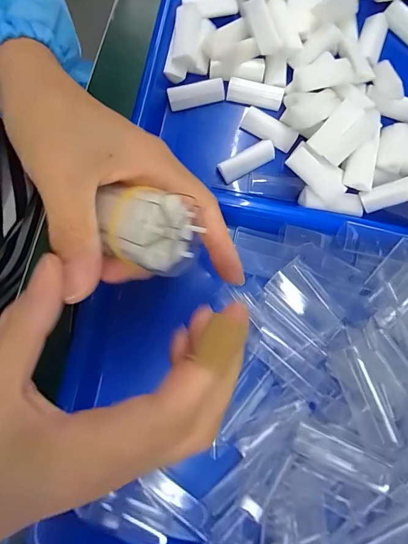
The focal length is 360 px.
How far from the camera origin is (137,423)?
0.16 meters

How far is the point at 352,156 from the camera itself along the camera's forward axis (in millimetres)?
257

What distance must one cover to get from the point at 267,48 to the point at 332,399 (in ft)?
0.85

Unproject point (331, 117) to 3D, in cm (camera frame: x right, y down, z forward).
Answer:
(9.6, -11.9, 24.5)

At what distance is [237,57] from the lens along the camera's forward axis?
0.25 metres

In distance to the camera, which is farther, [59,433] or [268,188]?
[268,188]

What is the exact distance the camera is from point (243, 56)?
10.01 inches

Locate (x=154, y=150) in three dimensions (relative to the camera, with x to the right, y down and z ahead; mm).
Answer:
(-27, -69, 186)

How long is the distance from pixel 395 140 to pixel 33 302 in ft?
0.89

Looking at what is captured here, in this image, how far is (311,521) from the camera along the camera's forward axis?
273mm

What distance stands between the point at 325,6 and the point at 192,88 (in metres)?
0.13

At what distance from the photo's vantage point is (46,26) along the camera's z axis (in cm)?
18.5

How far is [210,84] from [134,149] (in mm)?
122

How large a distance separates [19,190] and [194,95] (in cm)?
18.8

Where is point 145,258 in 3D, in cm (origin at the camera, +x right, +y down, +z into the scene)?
(-2.8, -1.2, 18.3)

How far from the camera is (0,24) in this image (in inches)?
6.79

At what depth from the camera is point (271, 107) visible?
27.3cm

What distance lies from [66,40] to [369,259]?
0.26 metres

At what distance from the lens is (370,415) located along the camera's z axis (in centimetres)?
25.9
